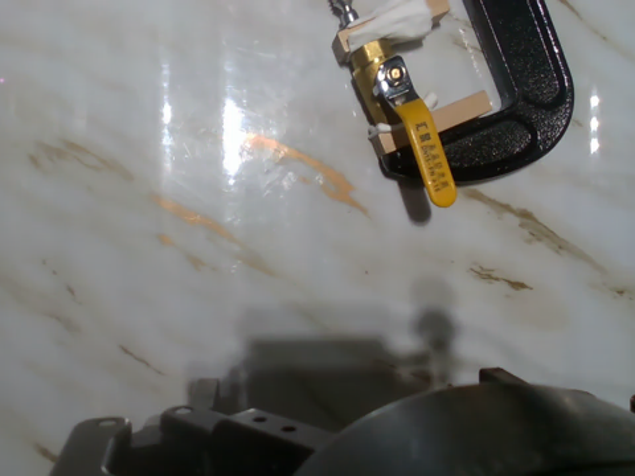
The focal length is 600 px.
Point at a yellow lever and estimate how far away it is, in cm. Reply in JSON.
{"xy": [413, 111], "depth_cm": 36.4}
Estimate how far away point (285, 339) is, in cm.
42.8
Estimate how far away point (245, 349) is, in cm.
42.8
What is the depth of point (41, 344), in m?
0.427
